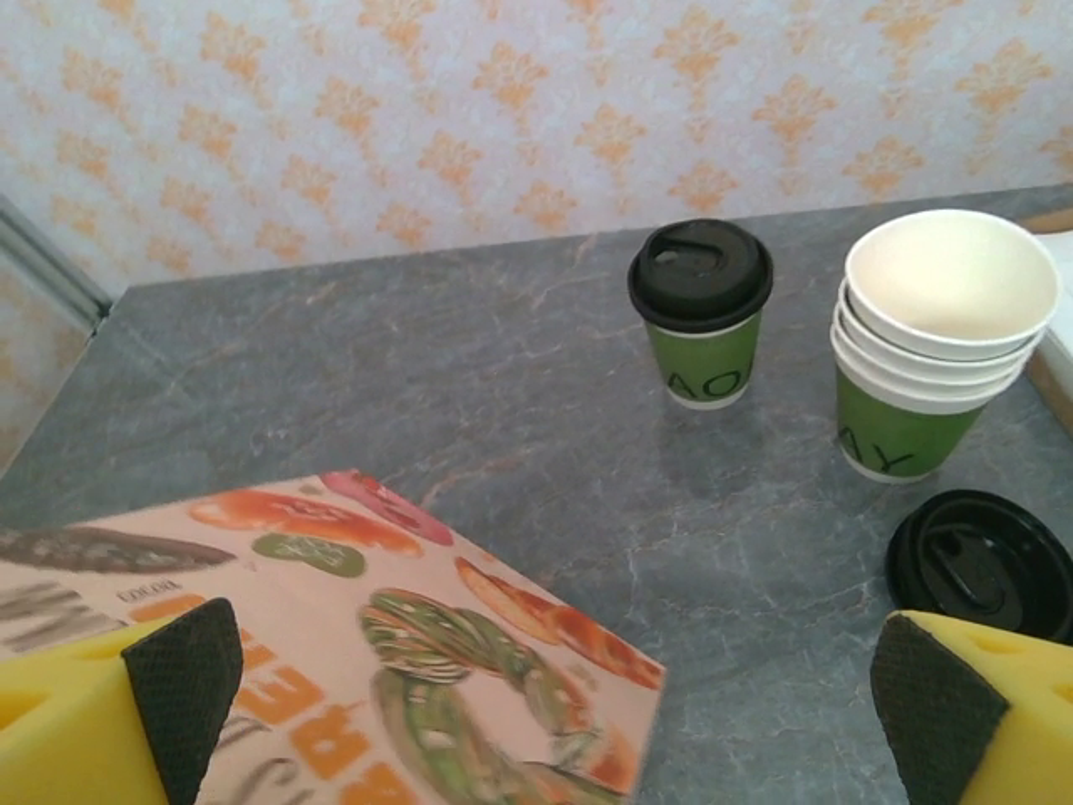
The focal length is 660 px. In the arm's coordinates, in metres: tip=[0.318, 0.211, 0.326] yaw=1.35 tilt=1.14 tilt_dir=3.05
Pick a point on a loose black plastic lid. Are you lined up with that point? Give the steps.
Loose black plastic lid: pixel (978, 562)
Where the gripper would land if lowered vertically: below the image
Offset right in the image ≈ 0.167 m
Offset up in the image ≈ 0.117 m
Image right, in the arm's axes = (cos(yaw), sin(yaw)) = (cos(1.35), sin(1.35)) = (0.219, 0.976)
Image up, in the arm's axes = (-sin(yaw), cos(yaw)) = (-0.976, 0.219)
Move = offset right · image right + offset up · image up = 0.167 · (0.219, 0.976) + 0.117 · (-0.976, 0.219) = (-0.078, 0.189) m
Goal = tip + move = (0.318, 0.211) + (-0.078, 0.189) = (0.240, 0.400) m
Length of the move = √((-0.078)² + 0.189²) = 0.204 m
Lined up (within 0.02 m)? 0.204 ≥ 0.02, so no
